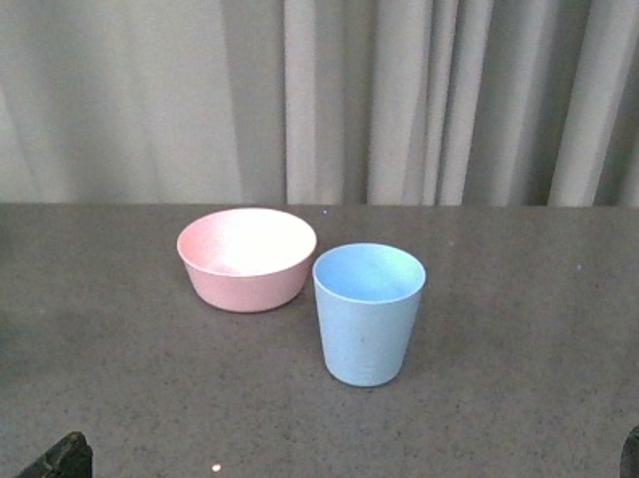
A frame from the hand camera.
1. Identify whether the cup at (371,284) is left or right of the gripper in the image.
right
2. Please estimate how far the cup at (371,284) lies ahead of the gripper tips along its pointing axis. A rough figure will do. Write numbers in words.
thirty-five centimetres
